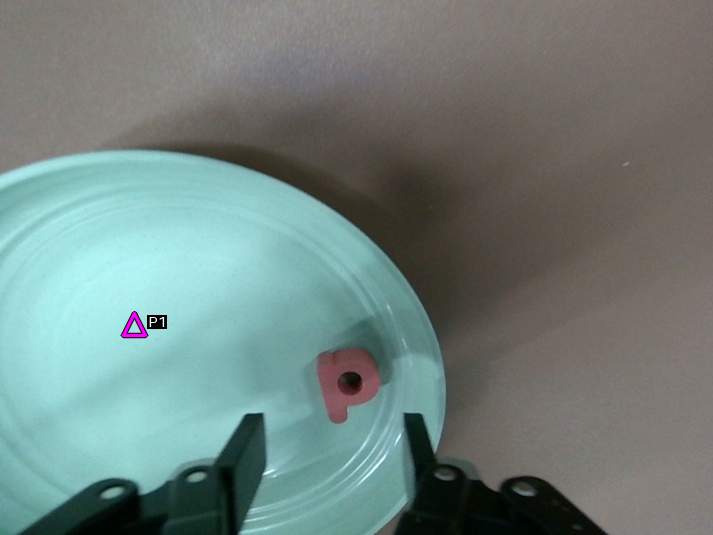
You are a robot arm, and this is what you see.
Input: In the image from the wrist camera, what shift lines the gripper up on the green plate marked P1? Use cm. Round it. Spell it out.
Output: Left eight centimetres, up four centimetres.
